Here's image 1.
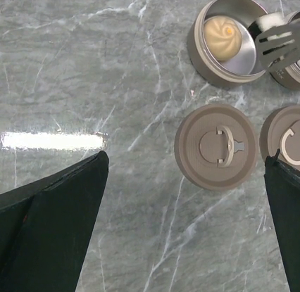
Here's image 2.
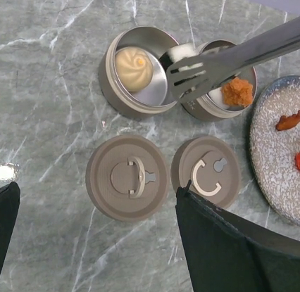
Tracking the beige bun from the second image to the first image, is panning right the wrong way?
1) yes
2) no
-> 2) no
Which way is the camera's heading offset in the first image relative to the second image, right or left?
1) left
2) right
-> 1) left
